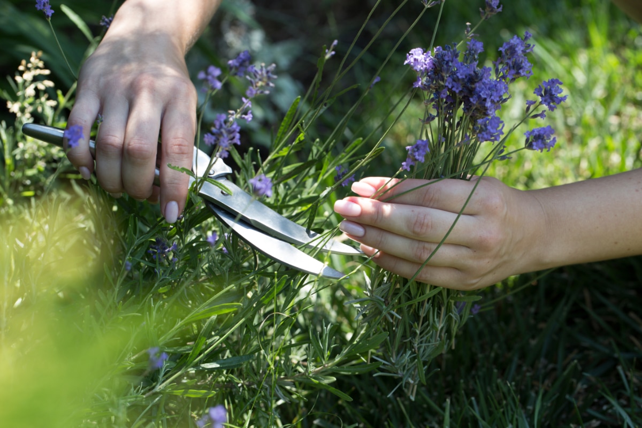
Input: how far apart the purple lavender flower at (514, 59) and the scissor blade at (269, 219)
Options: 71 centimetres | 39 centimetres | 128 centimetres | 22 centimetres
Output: 22 centimetres
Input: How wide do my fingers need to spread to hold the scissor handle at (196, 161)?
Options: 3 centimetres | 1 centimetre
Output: 3 centimetres
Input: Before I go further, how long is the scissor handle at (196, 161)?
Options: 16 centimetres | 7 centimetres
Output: 16 centimetres
